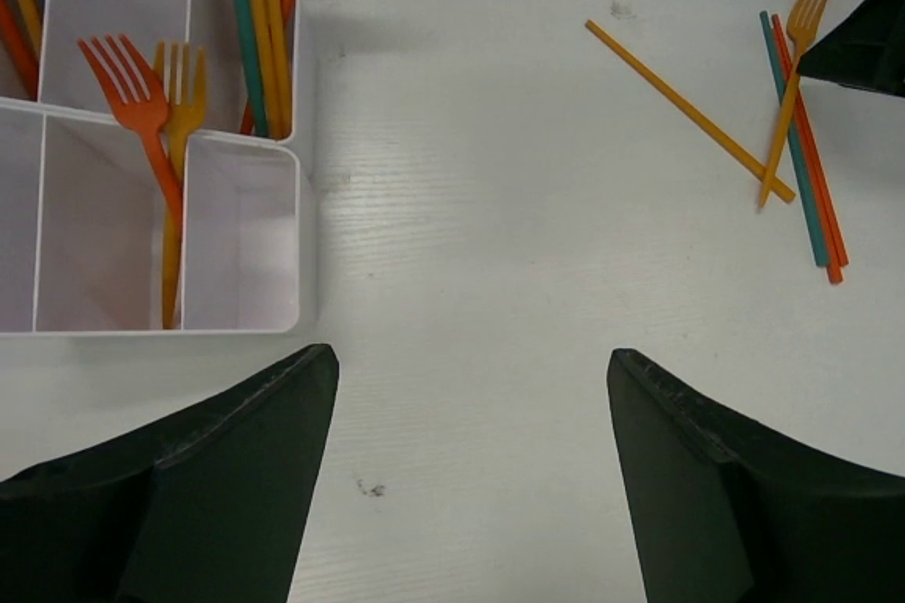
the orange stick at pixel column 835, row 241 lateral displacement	right: 0.240 m
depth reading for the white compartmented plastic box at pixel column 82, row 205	0.277 m
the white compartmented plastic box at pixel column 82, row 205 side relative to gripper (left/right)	left
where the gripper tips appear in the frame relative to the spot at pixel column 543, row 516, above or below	above
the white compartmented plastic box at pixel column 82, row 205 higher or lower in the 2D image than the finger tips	higher
